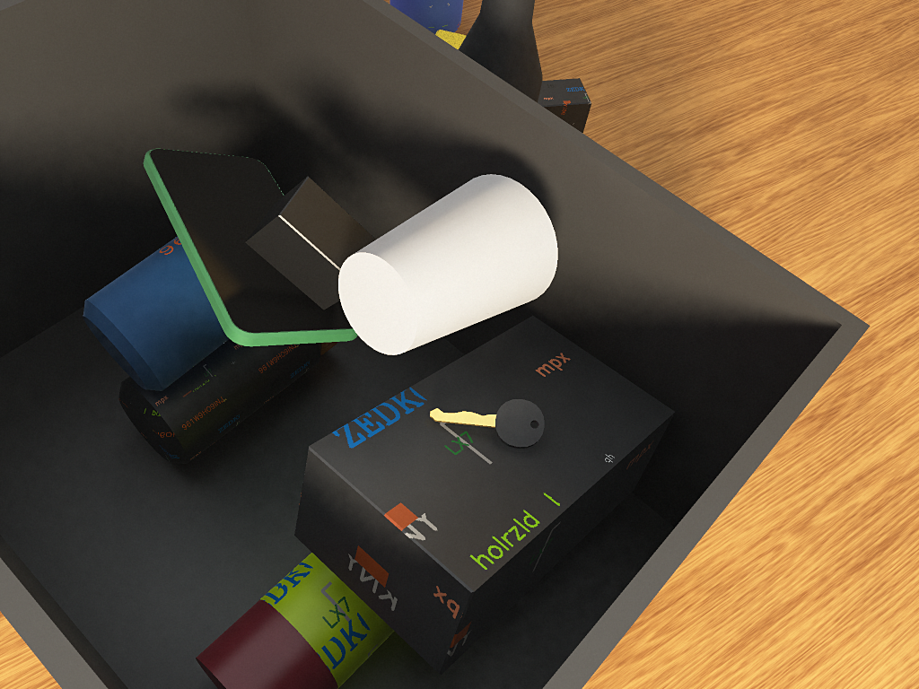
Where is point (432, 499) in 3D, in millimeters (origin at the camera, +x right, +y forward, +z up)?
(-12, 360, -66)

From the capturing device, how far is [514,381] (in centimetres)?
43.3

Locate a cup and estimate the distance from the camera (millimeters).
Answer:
(450, 266), 355 millimeters

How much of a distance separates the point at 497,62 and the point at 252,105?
17.5 centimetres

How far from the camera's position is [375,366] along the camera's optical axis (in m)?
0.568

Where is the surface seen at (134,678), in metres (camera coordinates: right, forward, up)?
(-0.171, 0.444, -0.175)

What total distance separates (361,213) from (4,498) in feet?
0.905

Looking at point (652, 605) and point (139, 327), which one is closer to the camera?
point (139, 327)

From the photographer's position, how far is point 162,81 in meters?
0.503

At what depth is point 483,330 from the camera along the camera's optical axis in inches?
21.47

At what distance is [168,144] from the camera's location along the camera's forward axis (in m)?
0.538

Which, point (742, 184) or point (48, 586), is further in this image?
point (742, 184)

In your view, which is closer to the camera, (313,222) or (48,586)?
(313,222)

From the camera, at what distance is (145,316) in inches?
16.94

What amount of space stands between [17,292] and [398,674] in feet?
1.062

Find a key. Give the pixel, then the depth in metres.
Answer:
(503, 422), 0.396 metres

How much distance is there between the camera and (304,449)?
529 millimetres

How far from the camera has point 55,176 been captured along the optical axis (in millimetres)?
486

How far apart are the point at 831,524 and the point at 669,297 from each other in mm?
235
